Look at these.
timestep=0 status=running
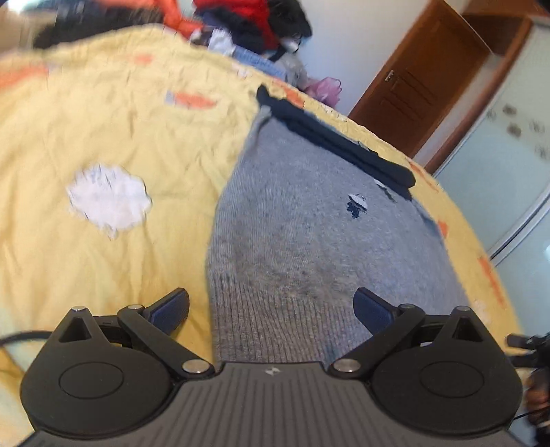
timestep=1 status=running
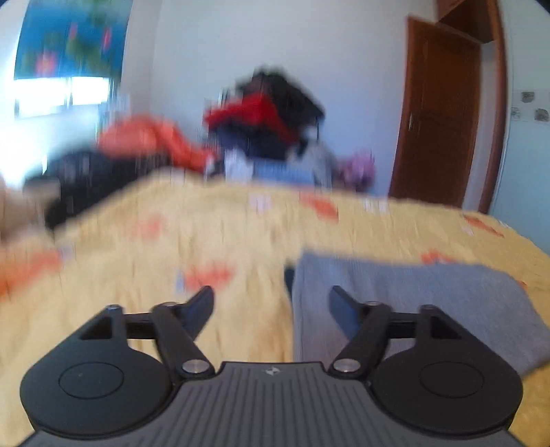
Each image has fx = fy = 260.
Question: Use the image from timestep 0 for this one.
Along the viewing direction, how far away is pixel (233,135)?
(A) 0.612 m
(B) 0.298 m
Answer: (B)

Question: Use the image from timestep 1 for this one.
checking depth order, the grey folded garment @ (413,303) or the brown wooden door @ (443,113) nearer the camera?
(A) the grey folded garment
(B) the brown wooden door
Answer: (A)

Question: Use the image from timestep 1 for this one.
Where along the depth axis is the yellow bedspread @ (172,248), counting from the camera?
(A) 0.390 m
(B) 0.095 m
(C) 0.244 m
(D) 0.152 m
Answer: (A)

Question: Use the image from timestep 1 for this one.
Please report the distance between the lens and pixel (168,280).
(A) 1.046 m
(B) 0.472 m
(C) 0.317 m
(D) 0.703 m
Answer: (C)

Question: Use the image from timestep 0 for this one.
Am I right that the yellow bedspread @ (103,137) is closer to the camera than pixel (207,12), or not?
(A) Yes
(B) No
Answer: (A)

